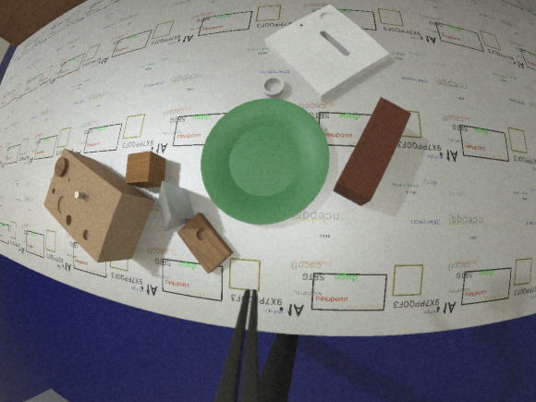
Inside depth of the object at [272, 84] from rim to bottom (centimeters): 1.0 cm
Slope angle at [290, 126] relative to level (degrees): 24°
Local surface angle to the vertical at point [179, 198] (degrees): 0°
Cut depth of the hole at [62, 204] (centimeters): 0.3 cm
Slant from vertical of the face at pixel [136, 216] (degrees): 0°
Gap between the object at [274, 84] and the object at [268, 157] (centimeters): 0.8 cm
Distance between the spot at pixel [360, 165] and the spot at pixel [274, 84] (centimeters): 17.1 cm
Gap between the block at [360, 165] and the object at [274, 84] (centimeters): 11.7 cm
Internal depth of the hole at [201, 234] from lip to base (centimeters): 0.6 cm
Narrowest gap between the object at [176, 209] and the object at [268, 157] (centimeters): 3.0 cm
